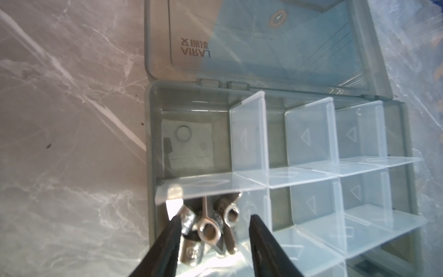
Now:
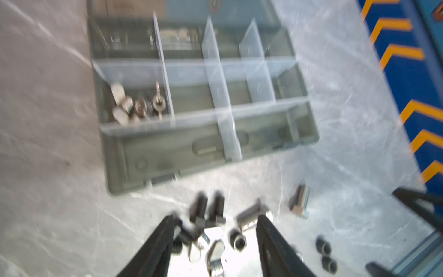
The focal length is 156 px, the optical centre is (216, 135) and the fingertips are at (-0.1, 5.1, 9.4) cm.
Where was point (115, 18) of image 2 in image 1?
[192, 88]
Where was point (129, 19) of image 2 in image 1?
[213, 90]
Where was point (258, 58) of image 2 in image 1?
[376, 160]
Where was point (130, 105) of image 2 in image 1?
[191, 222]
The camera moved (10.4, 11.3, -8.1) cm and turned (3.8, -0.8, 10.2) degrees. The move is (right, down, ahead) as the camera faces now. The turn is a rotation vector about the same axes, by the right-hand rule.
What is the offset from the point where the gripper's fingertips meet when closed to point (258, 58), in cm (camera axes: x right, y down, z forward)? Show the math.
Same point in image 1: (376, 160)
Lens distortion: small
Corrected for the turn = (376, 160) rotated by (-3.8, 0.8, -10.2) degrees = (385, 141)
Disparity in x = 385 - 258 = 127 px
Pixels from centre = 385 - 216 = 169 px
Depth = (focal length * move right - pixels from centre * move ahead) / disparity = (156 * 10.4 - 169 * (-8.1)) / 127 = (1622.4 - (-1368.9)) / 127 = 2991.3 / 127 = 23.6 cm
Right of the camera: about 6.5 cm
Down from the camera: about -11.0 cm
Offset = (right, down, depth) - fingertips = (6.5, -11.0, 23.6) - (-0.1, 5.1, 9.4) = (6.6, -16.1, 14.2) cm
Between the fingers? no
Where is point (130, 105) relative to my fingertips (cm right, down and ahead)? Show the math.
Same point in image 1: (191, 222)
Lens distortion: small
Corrected for the turn = (191, 222) rotated by (-3.8, 0.8, -10.2) degrees = (210, 239)
Disparity in y = 239 - 105 = 134 px
Pixels from centre = 239 - 135 = 104 px
Depth = (focal length * move down - pixels from centre * move ahead) / disparity = (156 * 11.3 - 104 * (-8.1)) / 134 = (1762.8 - (-842.4)) / 134 = 2605.2 / 134 = 19.4 cm
Right of the camera: about -10.6 cm
Down from the camera: about -3.6 cm
Offset = (right, down, depth) - fingertips = (-10.6, -3.6, 19.4) - (-0.1, 5.1, 9.4) = (-10.5, -8.7, 10.0) cm
Between the fingers? no
